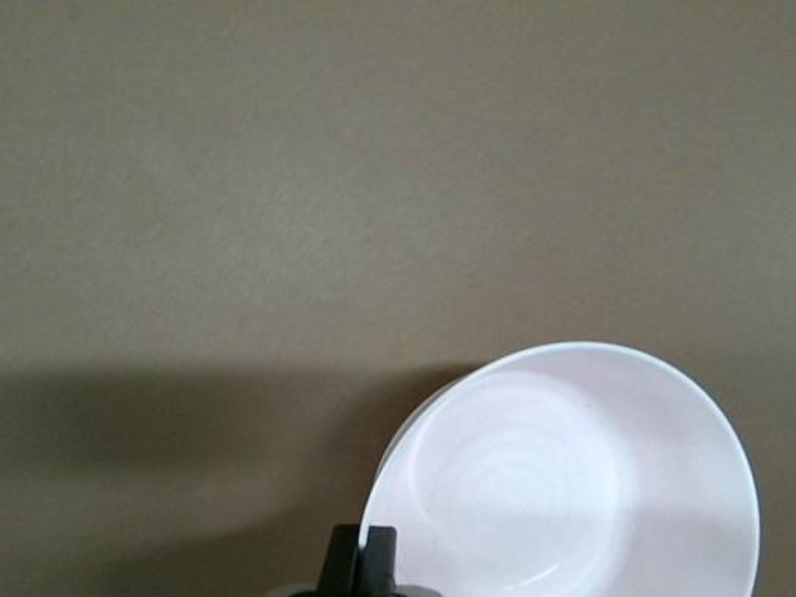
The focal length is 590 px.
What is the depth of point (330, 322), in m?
0.187
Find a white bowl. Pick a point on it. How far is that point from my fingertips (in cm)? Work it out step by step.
Where the fingertips would meet: at (362, 560), depth ≈ 16.4 cm
White bowl: at (568, 489), depth ≈ 19.9 cm
Ahead = object depth - fingertip depth = 19.9 - 16.4 = 3.5 cm
Right of the fingertips ≈ 6.8 cm
Down from the fingertips ≈ -1.1 cm
Total distance = √(ahead² + right² + down²) = √(3.5² + 6.8² + (-1.1)²) = 7.7 cm
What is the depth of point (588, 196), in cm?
21.0
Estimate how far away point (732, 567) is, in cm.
16.8
